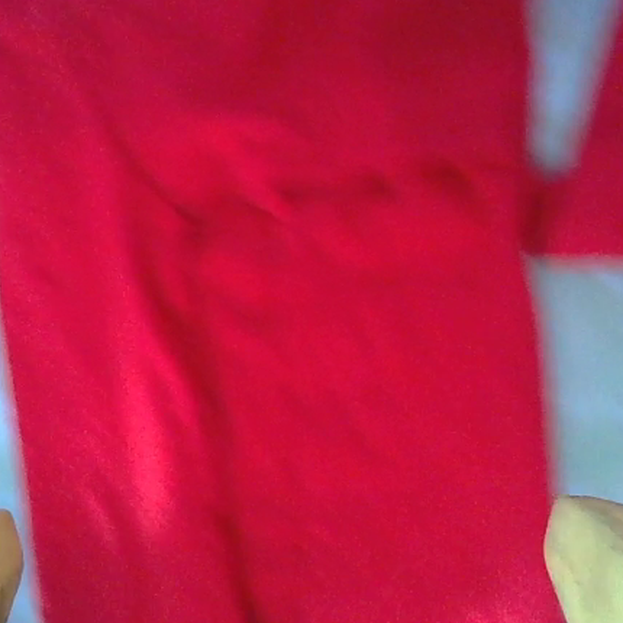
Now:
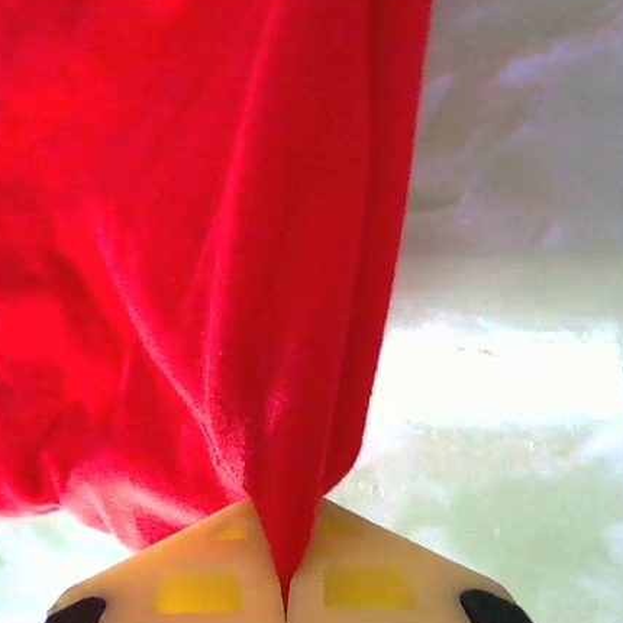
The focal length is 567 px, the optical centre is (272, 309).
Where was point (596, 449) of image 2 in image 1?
out of view
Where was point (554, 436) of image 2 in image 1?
out of view
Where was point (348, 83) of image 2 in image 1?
out of view
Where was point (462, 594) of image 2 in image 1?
on the gripper
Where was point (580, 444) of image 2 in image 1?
out of view
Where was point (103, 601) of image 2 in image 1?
on the gripper
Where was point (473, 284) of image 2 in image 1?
out of view
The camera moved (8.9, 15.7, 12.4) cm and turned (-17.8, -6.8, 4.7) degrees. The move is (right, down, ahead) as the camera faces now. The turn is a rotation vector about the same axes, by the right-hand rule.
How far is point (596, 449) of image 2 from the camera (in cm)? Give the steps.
In image 1: out of view, so can't triangulate
Depth ≈ 14.0 cm
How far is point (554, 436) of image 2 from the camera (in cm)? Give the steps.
In image 1: out of view, so can't triangulate
Depth ≈ 14.3 cm
